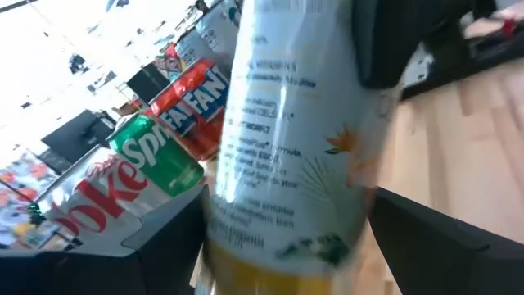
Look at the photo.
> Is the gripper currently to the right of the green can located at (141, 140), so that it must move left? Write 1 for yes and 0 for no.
1
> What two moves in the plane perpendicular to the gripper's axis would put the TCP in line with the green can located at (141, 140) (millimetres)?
left 158; down 42
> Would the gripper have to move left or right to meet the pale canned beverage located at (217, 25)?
left
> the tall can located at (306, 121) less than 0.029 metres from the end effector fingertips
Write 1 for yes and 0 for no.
0
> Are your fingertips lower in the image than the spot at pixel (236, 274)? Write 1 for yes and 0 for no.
0
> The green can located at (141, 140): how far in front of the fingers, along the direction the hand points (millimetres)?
203
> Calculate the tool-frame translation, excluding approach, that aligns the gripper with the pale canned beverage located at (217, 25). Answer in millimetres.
left 67; up 87
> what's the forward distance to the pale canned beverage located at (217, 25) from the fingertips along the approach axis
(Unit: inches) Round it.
10
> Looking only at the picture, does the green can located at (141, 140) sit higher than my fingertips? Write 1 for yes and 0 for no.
1
